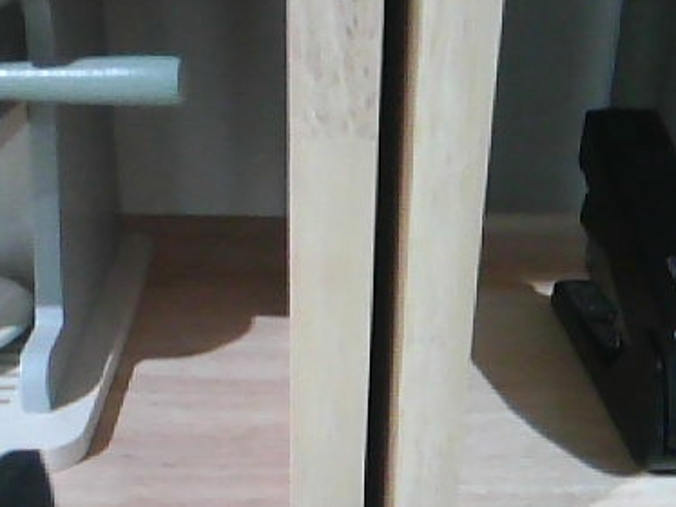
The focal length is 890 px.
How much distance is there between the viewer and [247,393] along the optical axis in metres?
0.39

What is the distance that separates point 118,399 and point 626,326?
0.697 ft

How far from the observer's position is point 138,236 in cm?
54.0

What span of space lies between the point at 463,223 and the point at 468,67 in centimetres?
3.4

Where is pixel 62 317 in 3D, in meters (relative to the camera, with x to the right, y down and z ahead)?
(-0.110, 0.026, 0.363)

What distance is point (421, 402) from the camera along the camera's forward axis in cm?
21.5

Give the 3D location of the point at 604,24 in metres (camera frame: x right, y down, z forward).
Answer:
(0.175, -0.150, 0.583)

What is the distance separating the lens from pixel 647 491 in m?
0.32

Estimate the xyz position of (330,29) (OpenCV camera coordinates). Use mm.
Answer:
(-1, -42, 170)

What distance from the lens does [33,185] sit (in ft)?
1.17

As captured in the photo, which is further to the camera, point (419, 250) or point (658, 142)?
point (658, 142)

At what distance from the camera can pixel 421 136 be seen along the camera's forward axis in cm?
18.7

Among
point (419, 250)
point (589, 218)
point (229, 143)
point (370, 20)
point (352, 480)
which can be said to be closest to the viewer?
point (370, 20)

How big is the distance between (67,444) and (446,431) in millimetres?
177

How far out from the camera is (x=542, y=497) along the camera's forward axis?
32.0 centimetres

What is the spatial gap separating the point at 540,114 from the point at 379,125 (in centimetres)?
45.2

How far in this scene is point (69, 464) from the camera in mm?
341

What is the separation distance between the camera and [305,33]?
6.73 inches

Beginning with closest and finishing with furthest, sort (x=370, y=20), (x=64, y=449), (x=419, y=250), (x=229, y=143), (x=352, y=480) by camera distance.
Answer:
1. (x=370, y=20)
2. (x=419, y=250)
3. (x=352, y=480)
4. (x=64, y=449)
5. (x=229, y=143)

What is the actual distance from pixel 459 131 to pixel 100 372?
24.0 centimetres

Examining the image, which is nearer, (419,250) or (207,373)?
(419,250)

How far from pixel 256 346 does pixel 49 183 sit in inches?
4.86

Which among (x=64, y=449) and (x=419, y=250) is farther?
(x=64, y=449)
